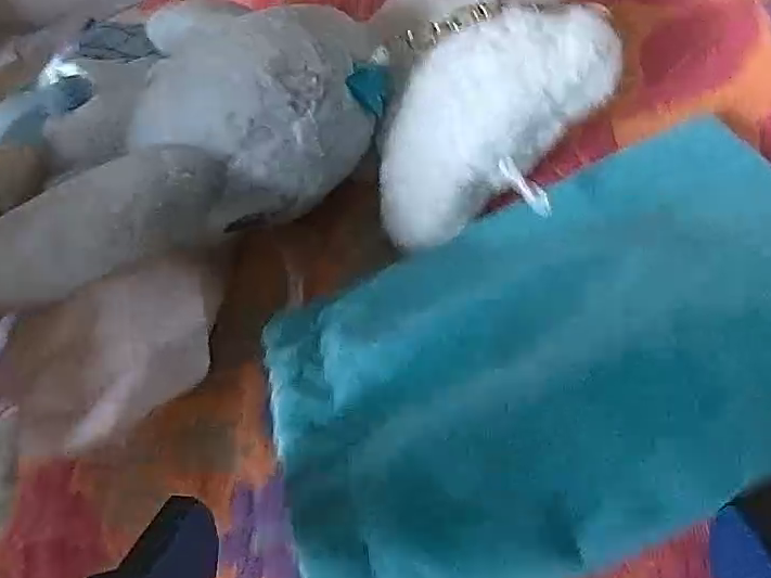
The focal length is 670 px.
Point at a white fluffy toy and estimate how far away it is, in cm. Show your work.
Location: (493, 64)
Edges: (391, 98), (615, 89)
Size in the image = sqrt((615 - 391)^2 + (98 - 89)^2) = 224 px
True size: about 5.4 cm
Distance from the camera = focal length * true size / size in the image = 670 * 5.4 / 224 = 16.2 cm
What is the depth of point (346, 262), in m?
0.182
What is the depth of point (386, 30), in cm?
17.1
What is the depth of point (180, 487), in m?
0.159
